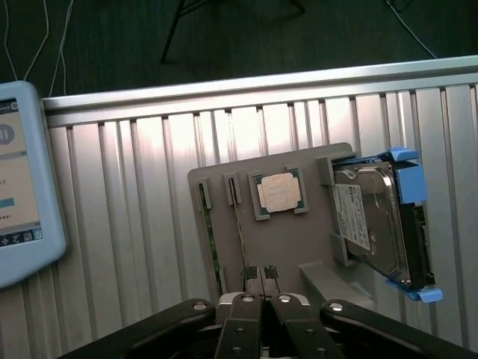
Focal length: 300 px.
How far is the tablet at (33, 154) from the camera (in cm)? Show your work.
Real span ≈ 21.6 cm
Edges: (33, 86), (33, 273)
Apparent span = 273 − 86 = 187 px
Depth = focal length × real span ÷ apparent span = 300 × 21.6 ÷ 187 = 34.7 cm
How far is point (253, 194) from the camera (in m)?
0.353
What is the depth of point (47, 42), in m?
1.193
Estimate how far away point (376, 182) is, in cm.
23.7
